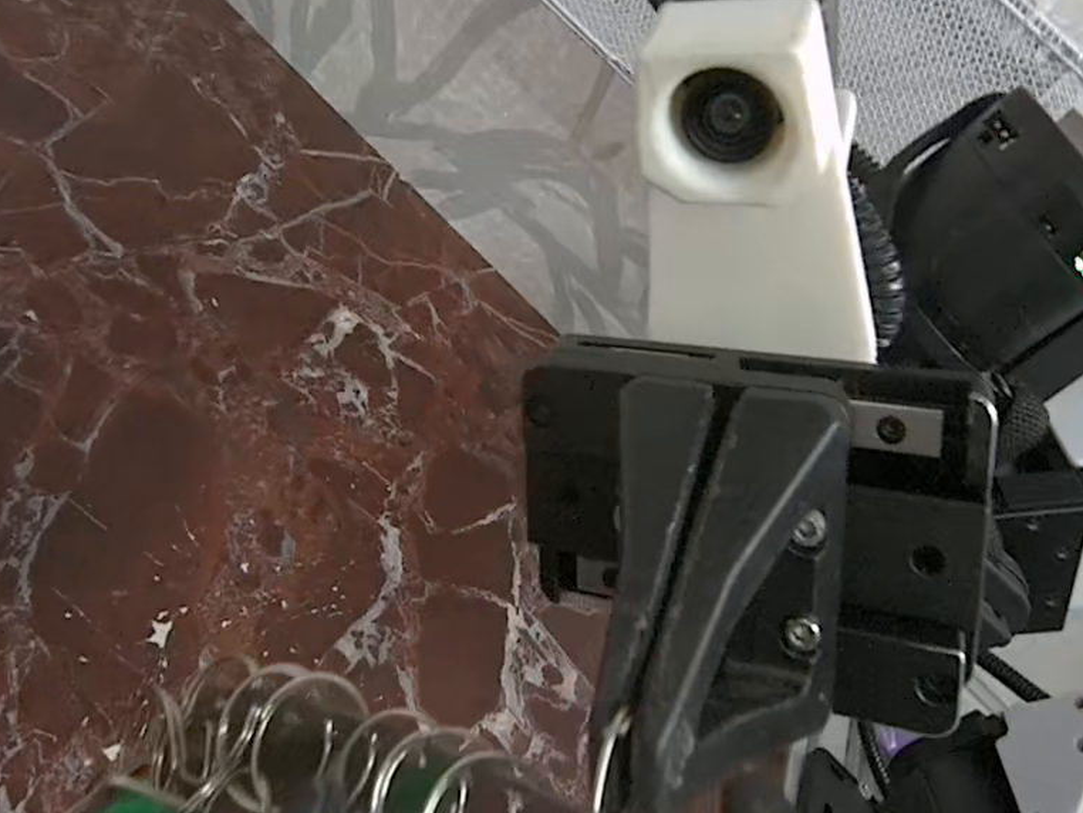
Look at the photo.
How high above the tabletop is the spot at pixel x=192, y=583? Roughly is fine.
about 0.00 m

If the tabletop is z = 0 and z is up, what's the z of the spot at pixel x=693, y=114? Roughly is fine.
about 0.33 m

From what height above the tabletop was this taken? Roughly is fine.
about 0.38 m

